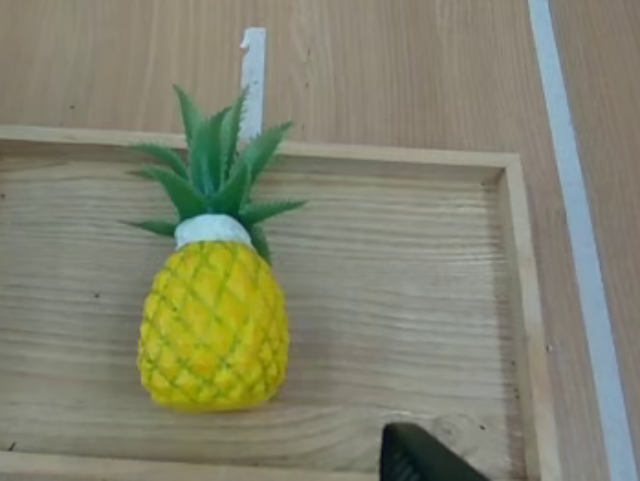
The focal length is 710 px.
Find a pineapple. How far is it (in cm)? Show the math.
Position in the image: (211, 355)
Edge pixels: (219, 112), (219, 410)
Apparent span = 410 - 112 = 298 px
True span ~ 11.4 cm
Distance from the camera = focal length * true span / apparent span = 710 * 11.4 / 298 = 27.2 cm
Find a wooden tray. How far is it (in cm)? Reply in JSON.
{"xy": [402, 267], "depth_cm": 32.8}
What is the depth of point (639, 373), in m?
0.317
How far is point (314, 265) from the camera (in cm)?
32.8
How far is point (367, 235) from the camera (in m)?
0.335
